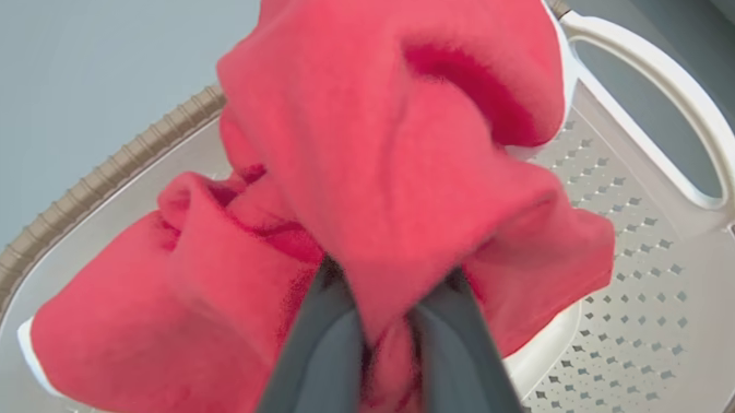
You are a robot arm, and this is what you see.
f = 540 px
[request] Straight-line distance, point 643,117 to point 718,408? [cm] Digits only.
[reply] 23.1
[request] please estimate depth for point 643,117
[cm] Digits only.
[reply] 39.2
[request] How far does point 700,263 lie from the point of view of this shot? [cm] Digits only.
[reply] 25.5
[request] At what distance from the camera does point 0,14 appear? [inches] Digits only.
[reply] 15.7
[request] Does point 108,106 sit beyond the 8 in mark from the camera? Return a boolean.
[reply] true
